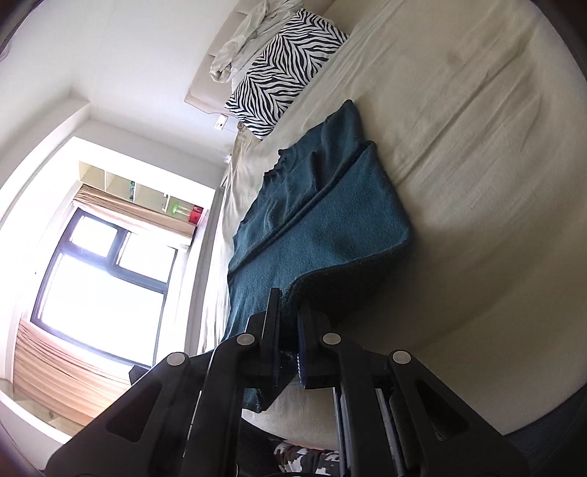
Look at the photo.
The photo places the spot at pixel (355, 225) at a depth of 0.29m.
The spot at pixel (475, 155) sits 0.16m from the camera.
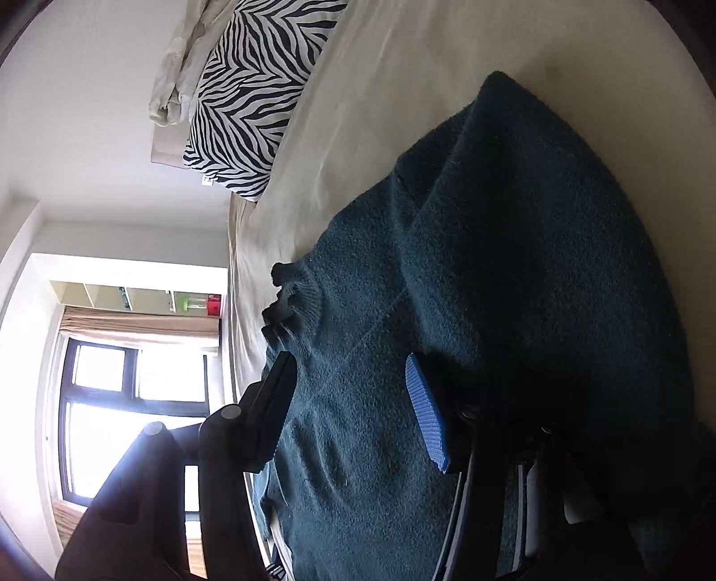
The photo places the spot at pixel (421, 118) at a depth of 0.13m.
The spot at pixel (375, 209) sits 0.15m from the camera.
